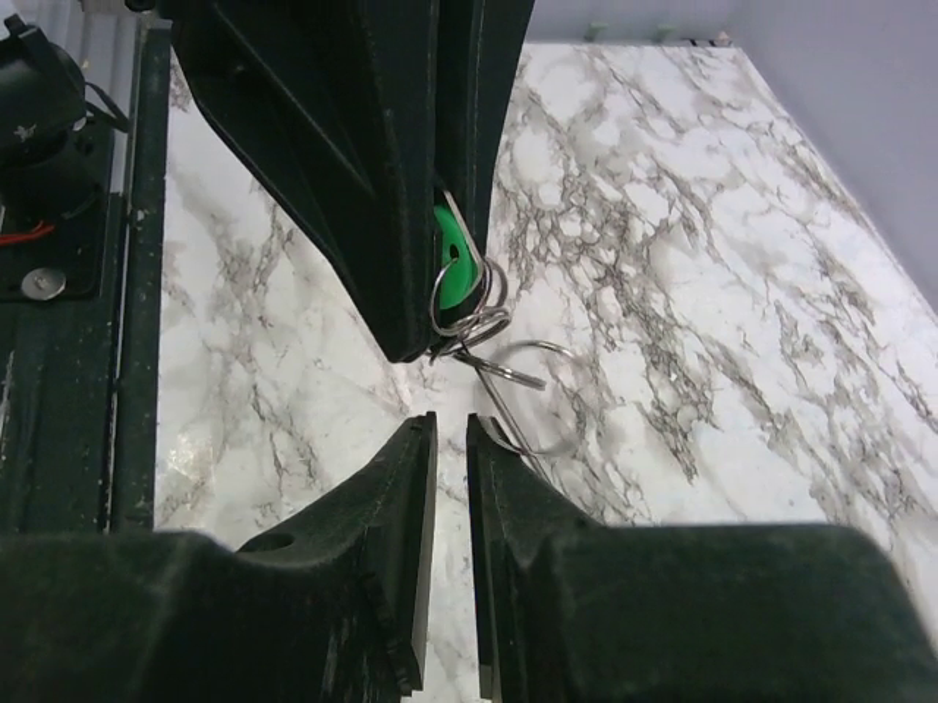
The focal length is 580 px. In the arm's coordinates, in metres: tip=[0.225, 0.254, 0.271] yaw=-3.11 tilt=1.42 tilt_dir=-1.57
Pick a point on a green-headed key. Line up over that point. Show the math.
Green-headed key: pixel (452, 271)
Where the gripper would land: (394, 593)
Error right in the picture: about -0.005 m (as if seen from straight overhead; perspective puts the point's pixel right of the landing spot)
Error up in the picture: about 0.017 m
Picture right, in the arm's axes = (cos(yaw), sin(yaw)) = (cos(-3.11), sin(-3.11)) = (-1.000, -0.032)
Picture up, in the arm's axes = (-sin(yaw), cos(yaw)) = (0.032, -1.000)
Move = error right * picture right + error up * picture up = -0.005 * (-1.000, -0.032) + 0.017 * (0.032, -1.000) = (0.006, -0.017) m
New position = tip + move = (0.225, 0.254) + (0.006, -0.017) = (0.231, 0.237) m
Length of the move = sqrt(0.006^2 + (-0.017)^2) = 0.018 m
Lined up to begin with (within 0.02 m)? 0.018 < 0.02, so yes
